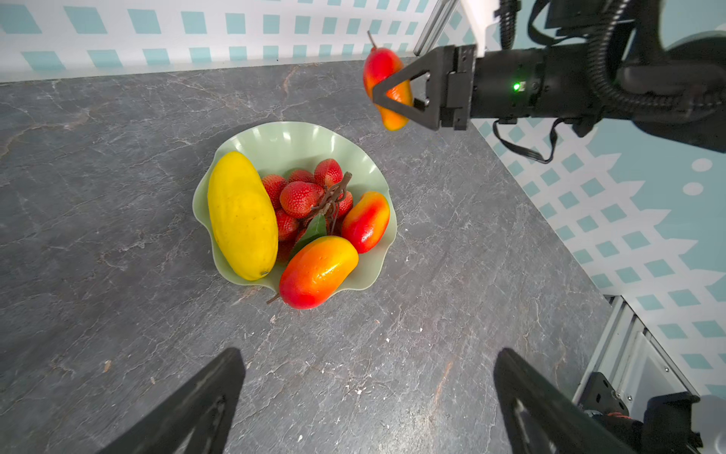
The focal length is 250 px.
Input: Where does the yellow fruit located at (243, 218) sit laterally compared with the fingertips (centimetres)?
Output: 11 centimeters left
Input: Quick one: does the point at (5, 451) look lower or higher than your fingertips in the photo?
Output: lower
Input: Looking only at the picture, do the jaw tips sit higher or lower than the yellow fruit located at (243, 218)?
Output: lower
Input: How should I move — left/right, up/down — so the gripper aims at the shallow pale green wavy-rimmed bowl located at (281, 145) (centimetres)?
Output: 11 centimeters left, then 2 centimeters up
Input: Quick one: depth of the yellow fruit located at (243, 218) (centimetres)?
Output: 23 centimeters
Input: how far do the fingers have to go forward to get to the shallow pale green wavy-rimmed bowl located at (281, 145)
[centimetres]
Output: 28 centimeters
